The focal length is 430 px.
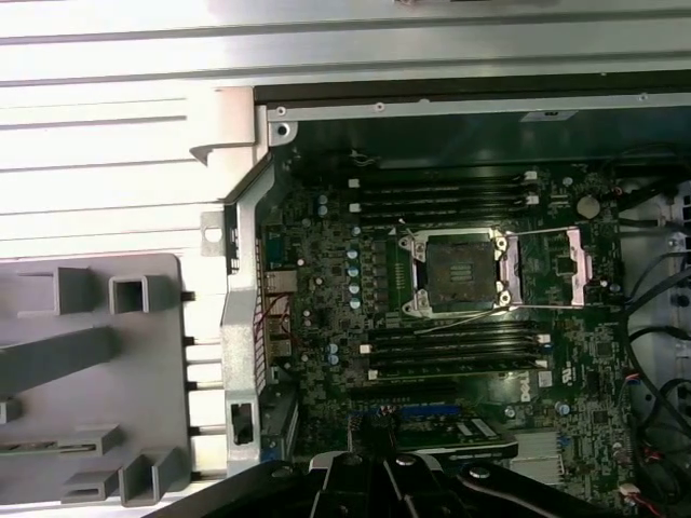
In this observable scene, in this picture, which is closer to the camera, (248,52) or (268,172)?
(268,172)

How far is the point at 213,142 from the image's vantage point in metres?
0.21

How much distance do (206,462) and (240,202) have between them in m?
0.26

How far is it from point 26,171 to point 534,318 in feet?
1.53

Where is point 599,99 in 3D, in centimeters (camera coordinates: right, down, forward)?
(13.1, -8.5, 21.8)

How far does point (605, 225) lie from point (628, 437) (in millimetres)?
184

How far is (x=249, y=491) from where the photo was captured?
0.09m

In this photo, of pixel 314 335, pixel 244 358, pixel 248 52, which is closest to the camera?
pixel 244 358

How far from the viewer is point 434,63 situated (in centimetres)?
38.5

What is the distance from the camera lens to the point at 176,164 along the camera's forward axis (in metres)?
0.38

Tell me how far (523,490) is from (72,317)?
0.39m

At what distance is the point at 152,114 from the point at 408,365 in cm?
31.6

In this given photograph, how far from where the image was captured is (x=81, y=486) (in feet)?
1.13

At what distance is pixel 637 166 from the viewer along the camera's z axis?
384mm

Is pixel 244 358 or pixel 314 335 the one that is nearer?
pixel 244 358

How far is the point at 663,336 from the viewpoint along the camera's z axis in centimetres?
38.1

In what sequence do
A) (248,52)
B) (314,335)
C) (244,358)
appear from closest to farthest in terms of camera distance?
(244,358) → (314,335) → (248,52)

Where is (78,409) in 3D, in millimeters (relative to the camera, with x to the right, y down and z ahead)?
(-232, 126, 369)

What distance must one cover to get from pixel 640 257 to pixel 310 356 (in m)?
0.31

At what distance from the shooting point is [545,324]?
36.5 centimetres

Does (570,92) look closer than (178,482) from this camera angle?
Yes

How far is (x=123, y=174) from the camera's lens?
38.1 cm

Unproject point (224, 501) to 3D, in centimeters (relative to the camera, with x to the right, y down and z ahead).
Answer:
(-2.5, 4.9, 8.8)
